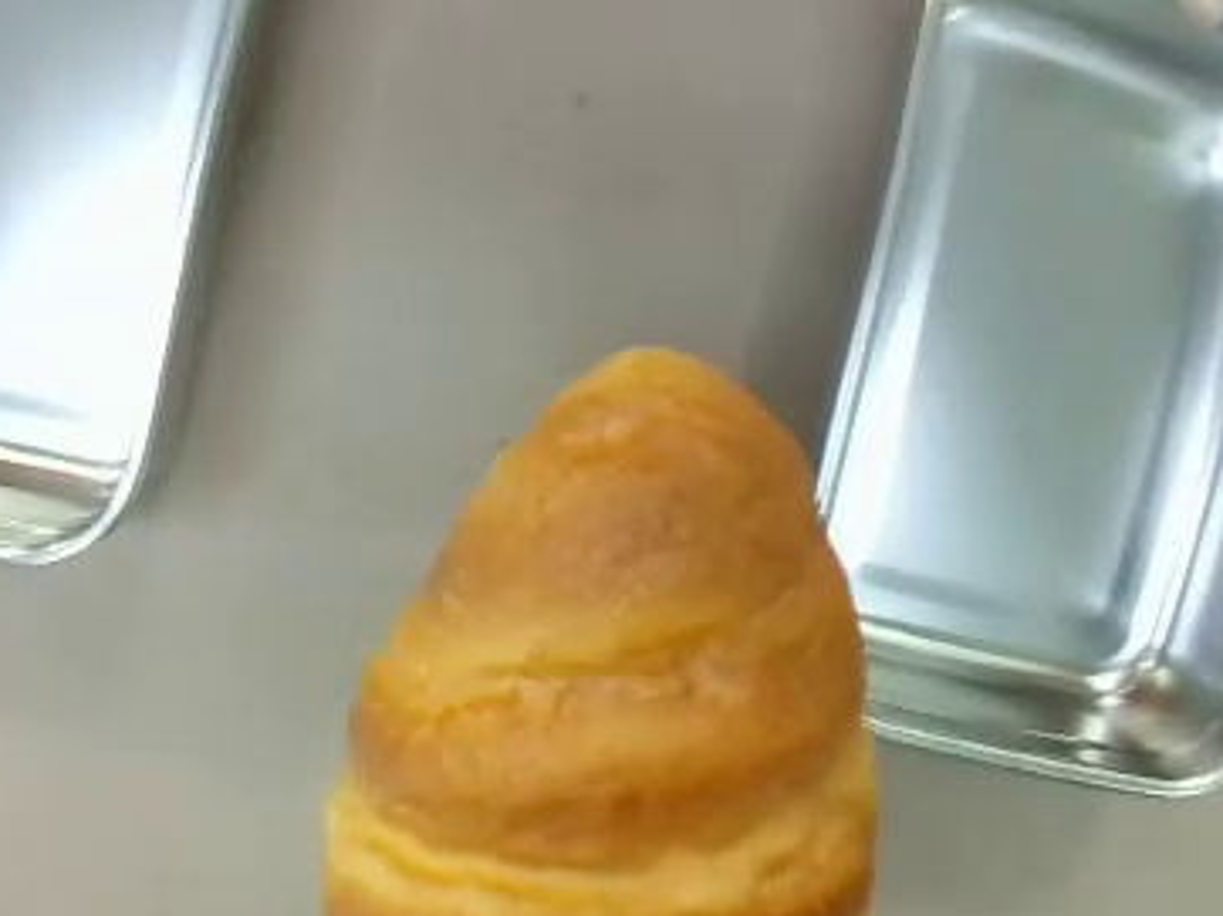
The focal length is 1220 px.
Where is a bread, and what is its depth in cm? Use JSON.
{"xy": [603, 806], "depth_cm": 10.4}
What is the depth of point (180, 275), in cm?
23.8
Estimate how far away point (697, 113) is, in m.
0.276
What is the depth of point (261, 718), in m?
0.314
